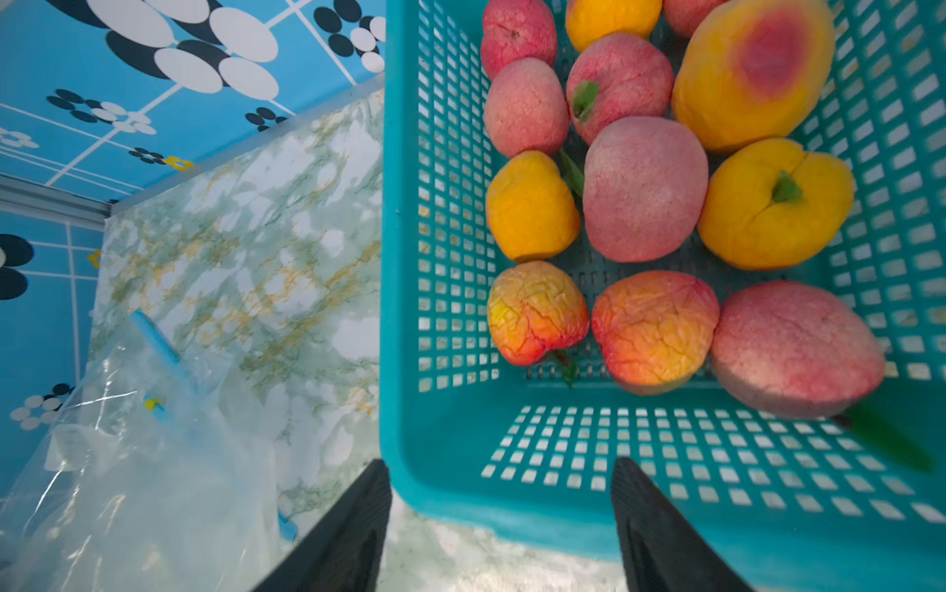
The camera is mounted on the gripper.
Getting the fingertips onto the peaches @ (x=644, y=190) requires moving 8 centimeters to the right, 5 centimeters up and 12 centimeters forward.
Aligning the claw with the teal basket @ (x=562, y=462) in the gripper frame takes 3 centimeters to the right and 5 centimeters down.
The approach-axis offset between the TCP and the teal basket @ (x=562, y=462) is 4 centimeters.
